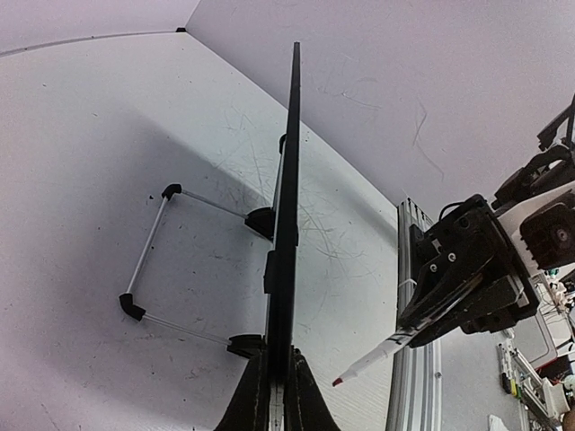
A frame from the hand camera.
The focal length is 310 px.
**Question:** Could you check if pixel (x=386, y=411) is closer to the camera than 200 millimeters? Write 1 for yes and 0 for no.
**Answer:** 0

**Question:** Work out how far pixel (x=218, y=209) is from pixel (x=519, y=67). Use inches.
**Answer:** ~27.7 inches

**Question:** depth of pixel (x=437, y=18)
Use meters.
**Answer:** ~0.519 meters

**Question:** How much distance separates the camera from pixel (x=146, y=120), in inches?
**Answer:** ~15.1 inches

